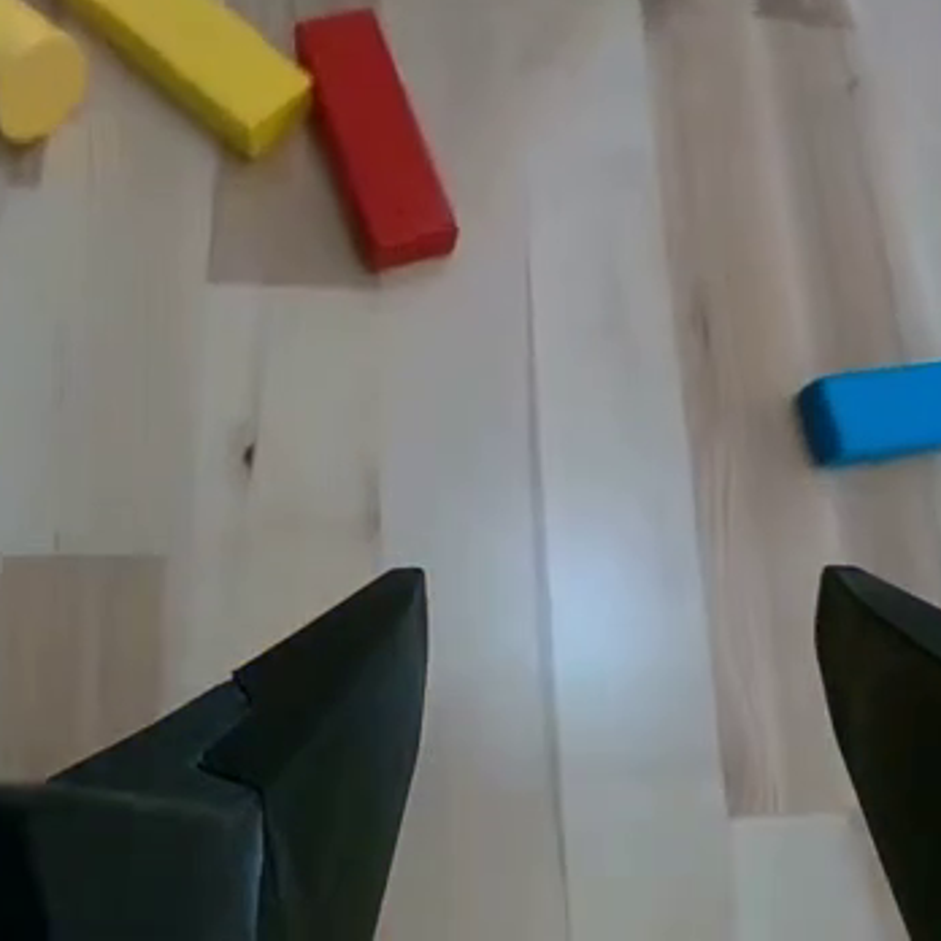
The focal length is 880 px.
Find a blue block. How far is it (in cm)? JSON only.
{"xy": [923, 409], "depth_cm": 25.7}
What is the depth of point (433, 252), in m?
0.247
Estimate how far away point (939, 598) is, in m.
0.256
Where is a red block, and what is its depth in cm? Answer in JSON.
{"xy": [377, 133], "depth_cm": 24.3}
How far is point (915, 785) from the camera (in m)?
0.082
